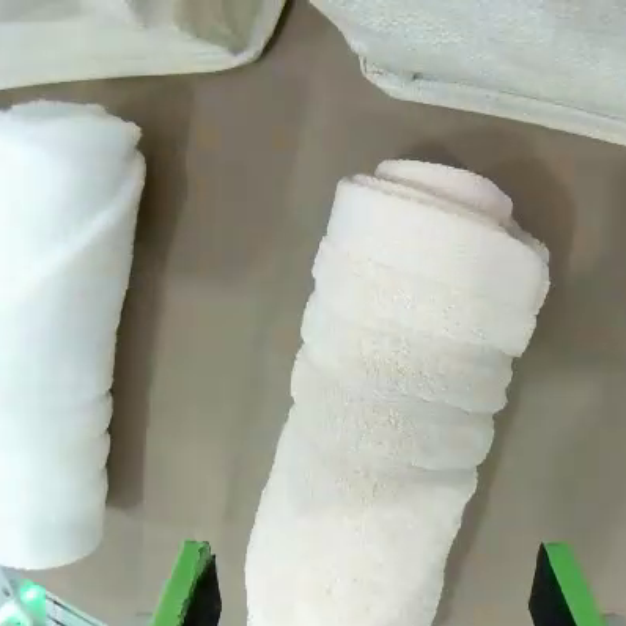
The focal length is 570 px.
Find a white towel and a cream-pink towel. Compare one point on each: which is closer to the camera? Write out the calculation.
White towel: pixel (44, 331), depth ≈ 19.7 cm
Cream-pink towel: pixel (398, 456), depth ≈ 16.5 cm
Depths: 16.5 < 19.7
Closer: cream-pink towel
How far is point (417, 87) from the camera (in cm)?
19.3
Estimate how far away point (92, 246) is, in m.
0.198
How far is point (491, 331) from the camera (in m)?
0.157
